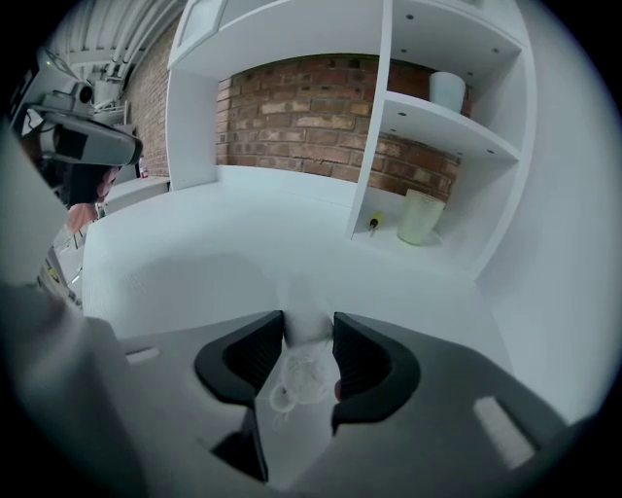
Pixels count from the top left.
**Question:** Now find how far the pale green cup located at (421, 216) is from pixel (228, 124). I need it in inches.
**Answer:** 35.0 in

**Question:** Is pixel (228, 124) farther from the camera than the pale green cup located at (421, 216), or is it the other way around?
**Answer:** pixel (228, 124)

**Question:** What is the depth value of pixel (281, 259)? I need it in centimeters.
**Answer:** 21.2 cm

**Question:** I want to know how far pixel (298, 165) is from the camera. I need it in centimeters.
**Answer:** 55.6 cm

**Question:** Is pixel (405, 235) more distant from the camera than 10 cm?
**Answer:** yes

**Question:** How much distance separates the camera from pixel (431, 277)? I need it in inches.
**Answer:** 8.1 in

